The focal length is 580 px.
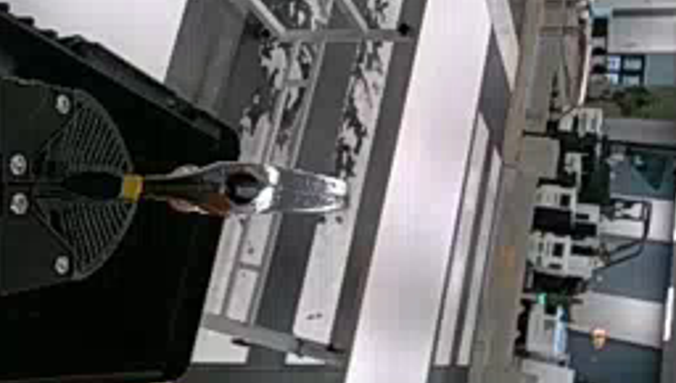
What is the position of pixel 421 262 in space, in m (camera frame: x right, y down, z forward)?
(0.199, 0.172, 1.404)

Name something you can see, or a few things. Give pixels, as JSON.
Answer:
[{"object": "wrench", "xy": [294, 191]}]

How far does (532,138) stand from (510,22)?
126.8 cm

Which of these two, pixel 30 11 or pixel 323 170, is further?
pixel 323 170

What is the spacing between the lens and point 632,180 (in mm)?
10295

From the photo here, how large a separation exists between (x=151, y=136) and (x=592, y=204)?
959.9 centimetres

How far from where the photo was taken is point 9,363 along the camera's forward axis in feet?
0.962

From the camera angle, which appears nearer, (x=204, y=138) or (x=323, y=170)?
(x=204, y=138)

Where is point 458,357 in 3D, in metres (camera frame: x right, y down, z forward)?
(1.142, 1.595, 5.578)

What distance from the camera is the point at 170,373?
373 mm

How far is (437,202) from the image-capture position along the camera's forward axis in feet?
4.784

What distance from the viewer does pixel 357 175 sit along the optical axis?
2.870 m

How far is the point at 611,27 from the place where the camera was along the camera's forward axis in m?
10.570

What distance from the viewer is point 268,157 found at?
209.0cm

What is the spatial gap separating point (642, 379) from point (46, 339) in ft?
42.636

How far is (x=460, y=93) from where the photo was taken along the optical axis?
1.551 meters

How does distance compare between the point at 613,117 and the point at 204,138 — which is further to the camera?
the point at 613,117

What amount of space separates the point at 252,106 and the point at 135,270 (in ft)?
5.253
